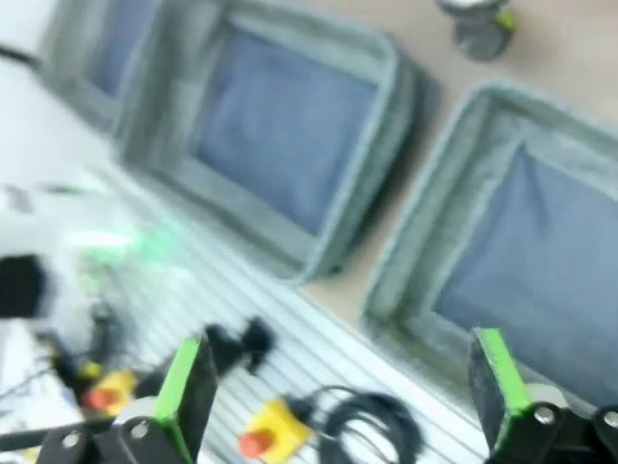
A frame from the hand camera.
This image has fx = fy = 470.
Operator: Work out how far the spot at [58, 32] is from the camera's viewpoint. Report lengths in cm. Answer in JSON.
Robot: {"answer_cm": 65.1}
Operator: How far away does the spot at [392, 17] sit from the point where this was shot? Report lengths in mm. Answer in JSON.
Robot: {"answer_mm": 439}
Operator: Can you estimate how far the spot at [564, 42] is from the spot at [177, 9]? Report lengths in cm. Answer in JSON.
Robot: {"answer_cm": 39.7}
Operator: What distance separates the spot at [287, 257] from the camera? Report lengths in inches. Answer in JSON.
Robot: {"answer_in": 17.5}
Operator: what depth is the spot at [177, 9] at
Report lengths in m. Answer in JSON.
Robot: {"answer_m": 0.467}
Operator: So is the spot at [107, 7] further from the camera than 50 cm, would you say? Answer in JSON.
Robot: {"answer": true}
